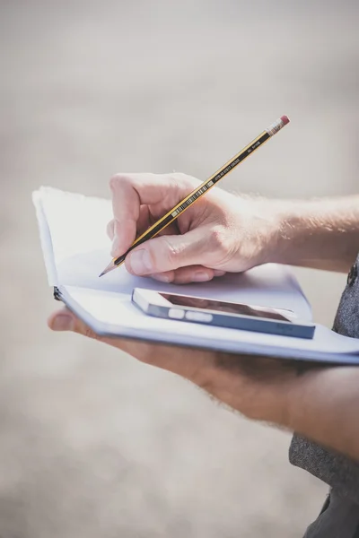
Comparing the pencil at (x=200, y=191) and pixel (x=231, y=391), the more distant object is the pencil at (x=200, y=191).
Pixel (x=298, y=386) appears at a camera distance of 62.1 cm.
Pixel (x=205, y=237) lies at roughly 75.4 cm from the camera.
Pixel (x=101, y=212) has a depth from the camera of 83.0 cm.
